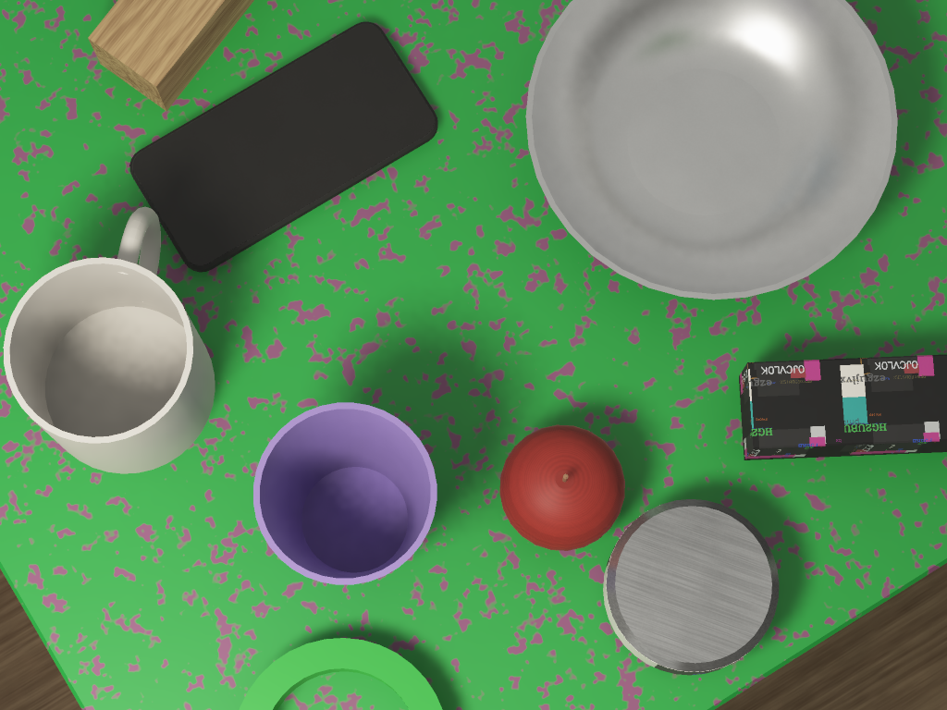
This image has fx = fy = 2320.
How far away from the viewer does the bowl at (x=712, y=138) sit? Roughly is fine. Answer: 1.2 meters
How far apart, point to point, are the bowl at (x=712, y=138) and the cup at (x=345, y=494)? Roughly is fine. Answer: 0.3 meters
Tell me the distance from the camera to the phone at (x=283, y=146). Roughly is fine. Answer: 1.2 meters
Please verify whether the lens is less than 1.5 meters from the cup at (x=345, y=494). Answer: Yep
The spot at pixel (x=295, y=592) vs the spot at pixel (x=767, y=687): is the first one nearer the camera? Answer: Yep
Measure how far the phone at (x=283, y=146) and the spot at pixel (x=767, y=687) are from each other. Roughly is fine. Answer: 1.0 meters
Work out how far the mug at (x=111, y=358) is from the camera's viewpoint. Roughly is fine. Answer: 1.2 meters
